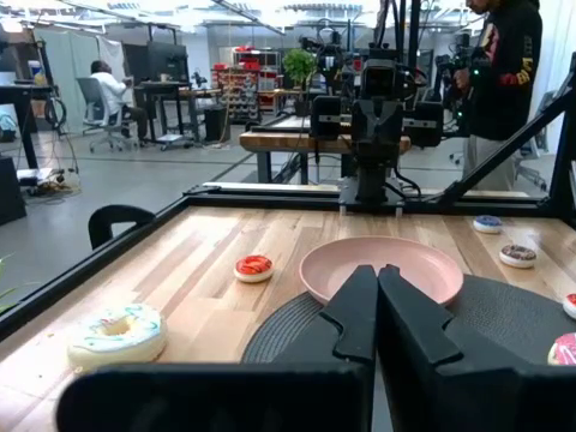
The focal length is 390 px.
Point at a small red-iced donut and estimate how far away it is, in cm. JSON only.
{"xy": [252, 271], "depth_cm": 49.0}
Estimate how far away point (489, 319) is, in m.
0.411
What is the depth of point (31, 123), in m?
3.690
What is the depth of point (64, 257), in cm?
233.8
